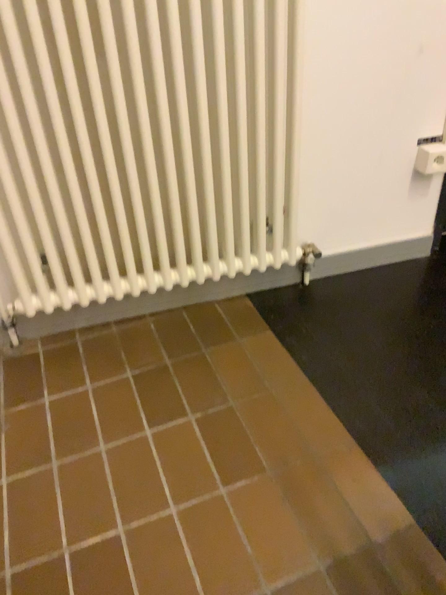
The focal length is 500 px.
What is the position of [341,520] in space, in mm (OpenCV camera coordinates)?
(225, 432, 938)

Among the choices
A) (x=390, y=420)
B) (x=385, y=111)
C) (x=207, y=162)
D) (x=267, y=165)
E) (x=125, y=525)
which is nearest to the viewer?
(x=125, y=525)

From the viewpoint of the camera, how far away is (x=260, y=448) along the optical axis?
1084 mm

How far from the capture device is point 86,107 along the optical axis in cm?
109

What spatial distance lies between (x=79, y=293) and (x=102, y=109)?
1.60ft

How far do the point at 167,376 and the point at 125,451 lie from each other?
22 centimetres

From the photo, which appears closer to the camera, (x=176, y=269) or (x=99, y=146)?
(x=99, y=146)

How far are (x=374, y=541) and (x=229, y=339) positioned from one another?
60 centimetres

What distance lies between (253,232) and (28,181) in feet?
1.91

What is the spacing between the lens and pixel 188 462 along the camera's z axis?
1.06 metres

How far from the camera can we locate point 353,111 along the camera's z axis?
52.8 inches

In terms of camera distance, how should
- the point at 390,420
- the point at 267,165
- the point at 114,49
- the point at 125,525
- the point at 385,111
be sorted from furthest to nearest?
the point at 385,111 → the point at 267,165 → the point at 390,420 → the point at 114,49 → the point at 125,525

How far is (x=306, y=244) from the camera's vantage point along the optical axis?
4.95 feet

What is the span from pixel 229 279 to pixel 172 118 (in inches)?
19.4

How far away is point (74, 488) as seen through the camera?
3.38ft

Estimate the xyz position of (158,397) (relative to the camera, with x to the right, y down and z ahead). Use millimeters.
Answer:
(-154, 256, 1198)

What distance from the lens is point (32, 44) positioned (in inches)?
40.4

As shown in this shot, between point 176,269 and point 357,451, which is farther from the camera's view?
point 176,269

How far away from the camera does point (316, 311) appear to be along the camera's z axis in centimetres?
147

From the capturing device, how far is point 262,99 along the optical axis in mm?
1162

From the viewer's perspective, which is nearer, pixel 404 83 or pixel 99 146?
pixel 99 146

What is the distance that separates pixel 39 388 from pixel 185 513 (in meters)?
0.52

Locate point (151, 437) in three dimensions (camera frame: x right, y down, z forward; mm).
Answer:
(-158, 325, 1110)
